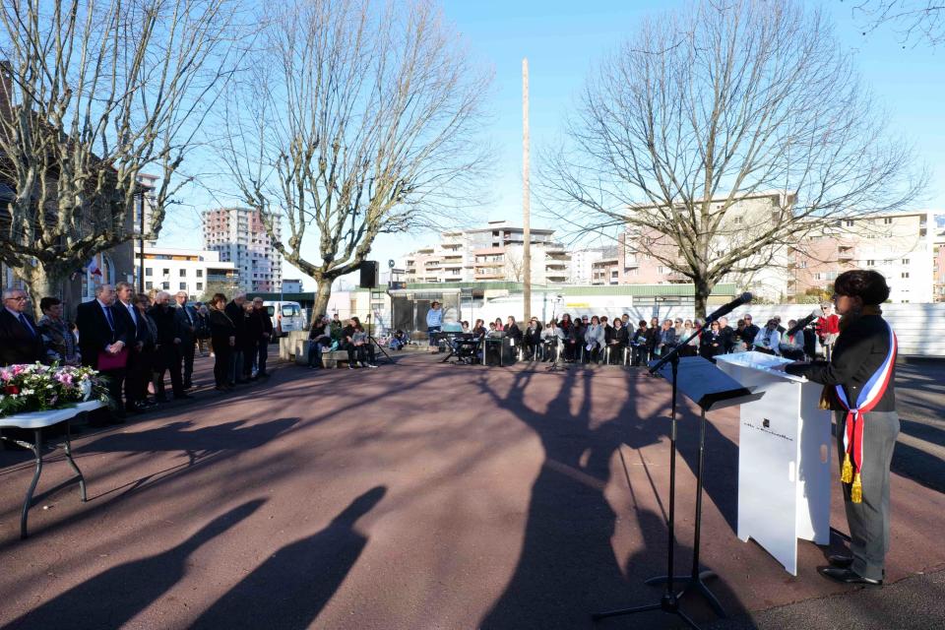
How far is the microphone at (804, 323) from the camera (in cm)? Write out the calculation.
Edges: (786, 331), (819, 316)
Actual size parallel to the image plane ~ 21.1 cm
Apparent size = sqrt((819 - 786)**2 + (331 - 316)**2) = 36 px
Focal length ~ 660 px
Distance from the camera = focal length * actual size / apparent size = 660 * 21.1 / 36 = 386.8 cm
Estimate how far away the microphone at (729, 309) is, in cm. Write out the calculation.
Edges: (705, 320), (752, 294)
Actual size parallel to the image plane ~ 27.8 cm
Apparent size = sqrt((752 - 705)**2 + (320 - 294)**2) = 54 px
Distance from the camera = focal length * actual size / apparent size = 660 * 27.8 / 54 = 339.8 cm
